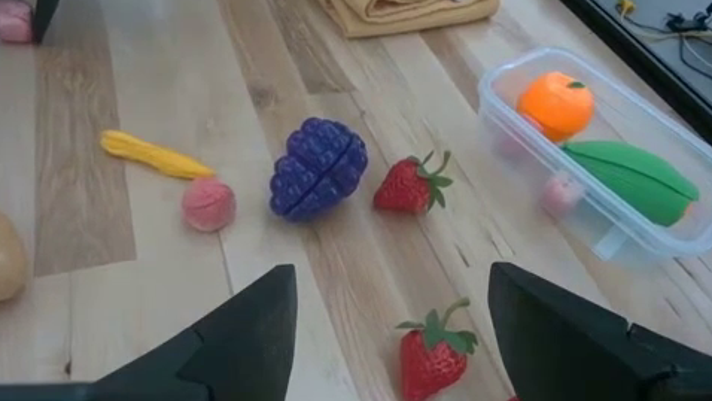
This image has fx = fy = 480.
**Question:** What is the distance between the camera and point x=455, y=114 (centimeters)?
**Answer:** 38.9cm

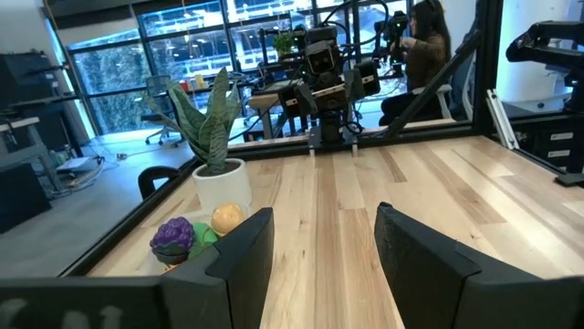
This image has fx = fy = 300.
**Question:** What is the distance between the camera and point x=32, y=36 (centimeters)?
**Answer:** 370.3cm

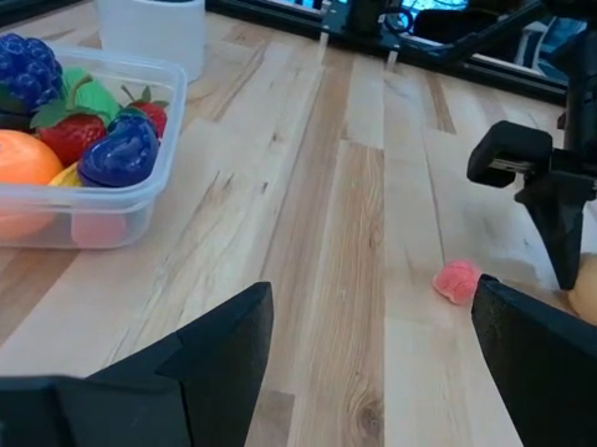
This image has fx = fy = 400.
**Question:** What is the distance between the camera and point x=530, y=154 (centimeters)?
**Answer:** 25.6cm

